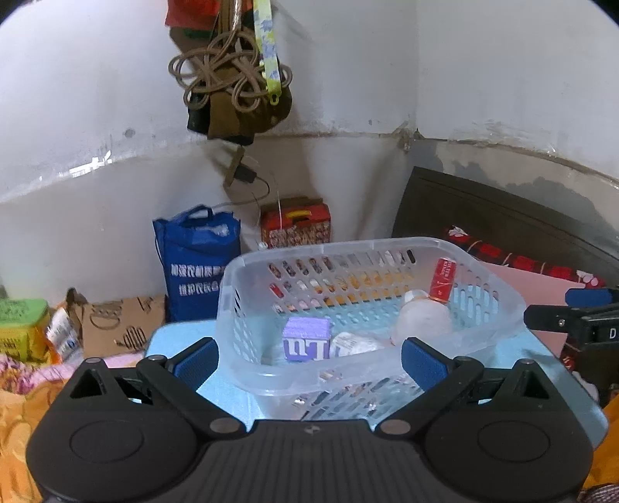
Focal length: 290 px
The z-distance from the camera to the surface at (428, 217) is 116.3 cm.
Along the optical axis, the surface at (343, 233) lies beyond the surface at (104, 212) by 53.6 cm.
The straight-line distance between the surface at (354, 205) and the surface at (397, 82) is 61.9 cm.
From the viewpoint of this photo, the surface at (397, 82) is 102.9 cm away.
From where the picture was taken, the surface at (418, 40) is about 95.8 cm away.
